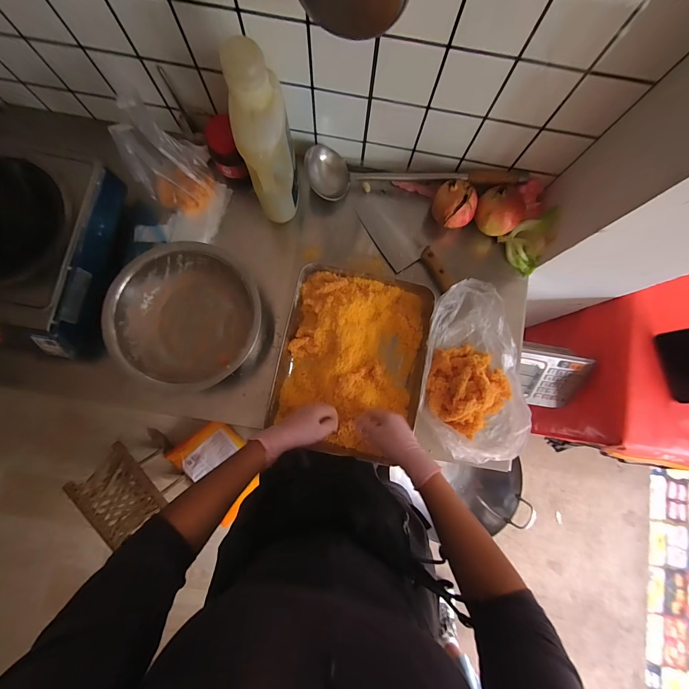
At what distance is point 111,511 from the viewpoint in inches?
43.19

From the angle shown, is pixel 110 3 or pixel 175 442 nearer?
pixel 110 3

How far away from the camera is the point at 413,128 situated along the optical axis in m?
0.606

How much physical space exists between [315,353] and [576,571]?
1666mm

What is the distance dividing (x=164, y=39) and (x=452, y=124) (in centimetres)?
50.5

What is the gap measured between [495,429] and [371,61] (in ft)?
2.242

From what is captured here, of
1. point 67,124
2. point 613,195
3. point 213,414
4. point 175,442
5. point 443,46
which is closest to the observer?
point 443,46

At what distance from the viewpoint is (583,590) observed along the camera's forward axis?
1.430m

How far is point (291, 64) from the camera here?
519 millimetres

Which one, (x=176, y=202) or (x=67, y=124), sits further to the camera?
(x=67, y=124)

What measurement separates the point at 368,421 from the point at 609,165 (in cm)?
58.1

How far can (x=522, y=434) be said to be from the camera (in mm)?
598

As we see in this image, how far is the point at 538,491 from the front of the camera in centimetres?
142.9

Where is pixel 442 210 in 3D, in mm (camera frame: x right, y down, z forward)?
(199, -273, 656)

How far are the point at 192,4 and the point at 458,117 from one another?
1.459 feet

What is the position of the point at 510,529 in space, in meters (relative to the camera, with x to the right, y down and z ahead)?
(0.743, 0.828, 1.441)

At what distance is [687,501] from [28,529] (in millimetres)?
3186

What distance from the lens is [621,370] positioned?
0.743 metres

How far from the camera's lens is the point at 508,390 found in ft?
2.076

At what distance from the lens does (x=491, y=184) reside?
0.686 metres

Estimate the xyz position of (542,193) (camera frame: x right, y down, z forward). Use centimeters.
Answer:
(41.9, -31.9, 68.4)

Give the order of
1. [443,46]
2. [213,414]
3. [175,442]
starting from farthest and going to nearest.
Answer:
[175,442] > [213,414] > [443,46]

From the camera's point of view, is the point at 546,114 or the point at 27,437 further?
the point at 27,437
